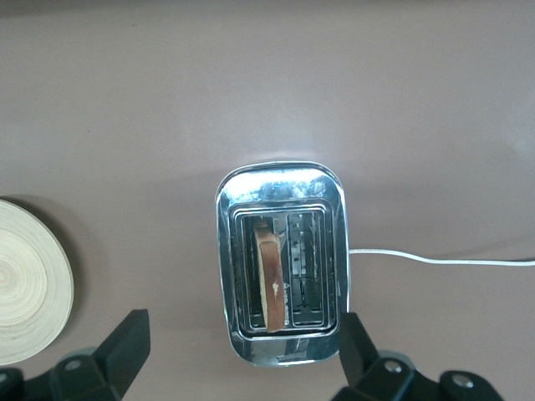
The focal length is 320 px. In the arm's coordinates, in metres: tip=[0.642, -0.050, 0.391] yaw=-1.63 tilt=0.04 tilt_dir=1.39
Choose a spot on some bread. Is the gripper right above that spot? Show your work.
Bread: at (268, 242)
Where the gripper would land: (265, 236)
Gap right in the image: about 0.004 m
Gap up in the image: about -0.005 m
Image right, in the arm's axes = (cos(yaw), sin(yaw)) = (cos(-1.63), sin(-1.63)) = (-0.059, -0.998)
Image up, in the arm's axes = (-sin(yaw), cos(yaw)) = (0.998, -0.059)
Move = gap right * image right + gap up * image up = 0.004 * (-0.059, -0.998) + (-0.005) * (0.998, -0.059) = (-0.005, -0.004) m
New position = tip + move = (0.642, -0.050) + (-0.005, -0.004) = (0.637, -0.054) m
Distance to move = sqrt((-0.005)^2 + (-0.004)^2) = 0.006 m
Lined up (within 0.02 m)? 0.006 < 0.02, so yes
